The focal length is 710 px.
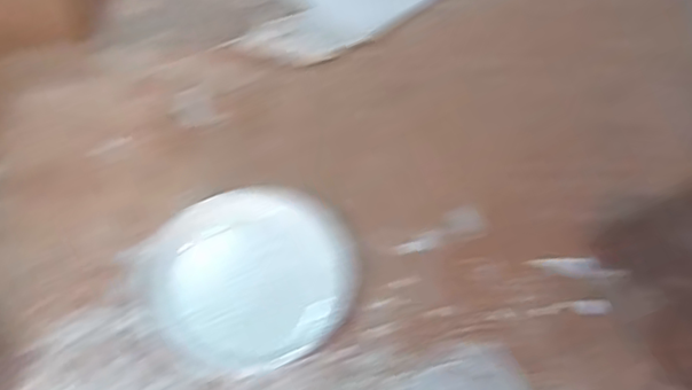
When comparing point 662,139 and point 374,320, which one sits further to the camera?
point 662,139

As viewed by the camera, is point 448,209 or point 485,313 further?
point 448,209

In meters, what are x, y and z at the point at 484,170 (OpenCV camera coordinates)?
(0.153, -0.027, 0.785)

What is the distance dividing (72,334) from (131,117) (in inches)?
9.76

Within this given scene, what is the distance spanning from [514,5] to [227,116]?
1.201 feet

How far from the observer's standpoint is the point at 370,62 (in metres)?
0.833

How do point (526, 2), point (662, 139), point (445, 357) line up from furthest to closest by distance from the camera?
point (526, 2)
point (662, 139)
point (445, 357)

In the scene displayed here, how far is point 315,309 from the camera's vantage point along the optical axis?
63.6 cm

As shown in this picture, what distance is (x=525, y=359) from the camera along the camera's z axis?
634mm

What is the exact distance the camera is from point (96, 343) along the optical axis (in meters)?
0.641

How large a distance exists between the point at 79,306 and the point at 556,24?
59.7cm

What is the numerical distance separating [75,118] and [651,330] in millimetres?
624

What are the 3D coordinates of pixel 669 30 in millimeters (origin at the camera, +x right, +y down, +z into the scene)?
(368, -187, 800)

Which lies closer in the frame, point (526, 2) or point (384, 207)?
point (384, 207)

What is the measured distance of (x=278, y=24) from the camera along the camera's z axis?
84.2cm

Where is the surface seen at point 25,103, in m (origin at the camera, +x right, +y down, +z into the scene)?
(-0.345, -0.098, 0.777)

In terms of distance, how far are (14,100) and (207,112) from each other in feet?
0.676

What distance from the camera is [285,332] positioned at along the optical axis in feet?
2.062

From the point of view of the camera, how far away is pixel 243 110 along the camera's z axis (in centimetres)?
79.0

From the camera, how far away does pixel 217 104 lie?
79.1 cm

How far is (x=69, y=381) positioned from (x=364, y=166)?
0.360 m

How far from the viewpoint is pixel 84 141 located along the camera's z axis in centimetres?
76.2

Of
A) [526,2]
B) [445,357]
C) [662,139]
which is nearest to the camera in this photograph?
[445,357]
